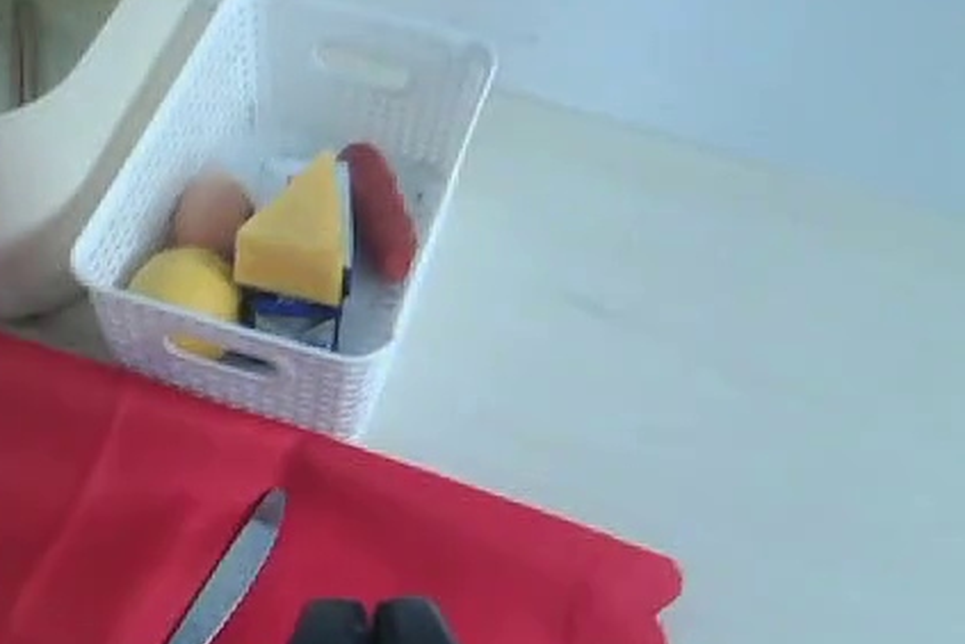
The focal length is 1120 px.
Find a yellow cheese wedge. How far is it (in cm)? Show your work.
Pixel: (293, 243)
Edges: (242, 228), (350, 228)
Size in the image = 350 - 242 = 108 px
Actual size ≈ 4.9 cm
Depth = focal length * actual size / size in the image = 1120 * 4.9 / 108 = 50.8 cm
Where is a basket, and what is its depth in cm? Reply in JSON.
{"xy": [293, 76], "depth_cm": 63.5}
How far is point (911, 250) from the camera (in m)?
0.644
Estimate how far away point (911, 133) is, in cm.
62.3
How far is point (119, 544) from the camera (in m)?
0.506
